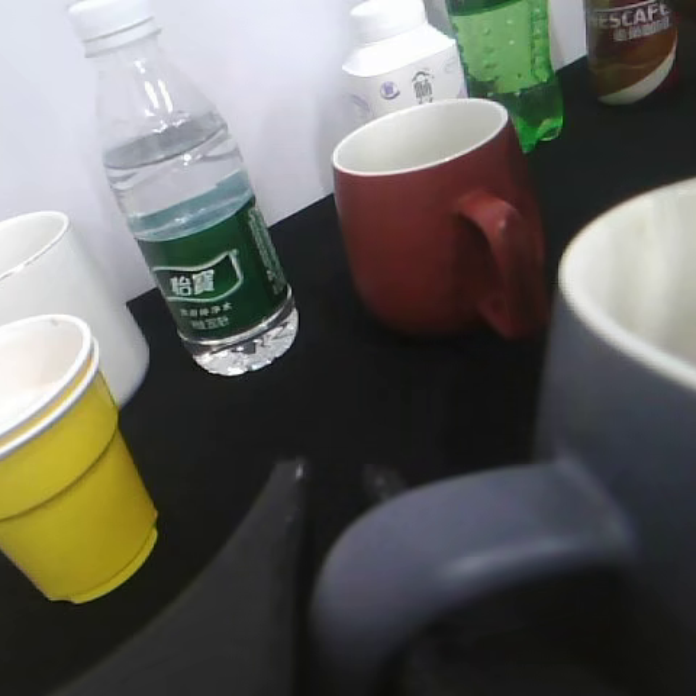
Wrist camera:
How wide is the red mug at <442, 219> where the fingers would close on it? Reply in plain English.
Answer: It measures about 81 mm.
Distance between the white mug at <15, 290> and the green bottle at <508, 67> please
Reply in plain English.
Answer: Looks like 313 mm.
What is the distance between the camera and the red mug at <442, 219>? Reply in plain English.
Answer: About 277 mm.
